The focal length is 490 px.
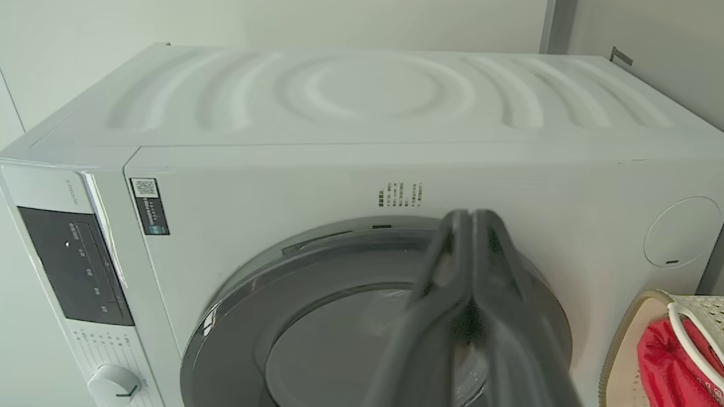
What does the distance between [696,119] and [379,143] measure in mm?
397

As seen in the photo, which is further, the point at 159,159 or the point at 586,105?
the point at 586,105

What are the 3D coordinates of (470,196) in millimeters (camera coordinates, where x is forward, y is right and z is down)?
(464, 105, -7)

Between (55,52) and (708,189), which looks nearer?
(708,189)

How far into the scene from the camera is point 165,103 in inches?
22.70

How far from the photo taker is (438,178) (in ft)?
1.50

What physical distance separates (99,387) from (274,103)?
1.238 feet

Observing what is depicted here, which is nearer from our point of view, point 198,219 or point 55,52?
point 198,219

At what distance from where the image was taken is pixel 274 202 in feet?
1.55

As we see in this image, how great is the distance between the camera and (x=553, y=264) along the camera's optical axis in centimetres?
50.3

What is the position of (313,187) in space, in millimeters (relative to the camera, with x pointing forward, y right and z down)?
(464, -44, -15)

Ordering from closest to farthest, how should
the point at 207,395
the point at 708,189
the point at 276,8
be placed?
1. the point at 708,189
2. the point at 207,395
3. the point at 276,8

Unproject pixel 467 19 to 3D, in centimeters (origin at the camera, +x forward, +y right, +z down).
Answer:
(88.7, 19.3, -34.3)

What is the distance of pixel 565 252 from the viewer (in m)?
0.49

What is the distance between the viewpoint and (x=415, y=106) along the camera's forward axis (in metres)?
0.57

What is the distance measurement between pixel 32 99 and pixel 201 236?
73.9cm

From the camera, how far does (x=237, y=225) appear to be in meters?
0.48

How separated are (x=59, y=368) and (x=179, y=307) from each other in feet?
3.72

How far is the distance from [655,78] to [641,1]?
0.433 ft

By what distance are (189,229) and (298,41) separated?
54.8 cm

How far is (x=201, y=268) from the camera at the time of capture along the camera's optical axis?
50.5 cm

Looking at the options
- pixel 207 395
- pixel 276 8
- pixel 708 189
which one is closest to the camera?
pixel 708 189

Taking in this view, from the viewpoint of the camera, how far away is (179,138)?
49.6 centimetres
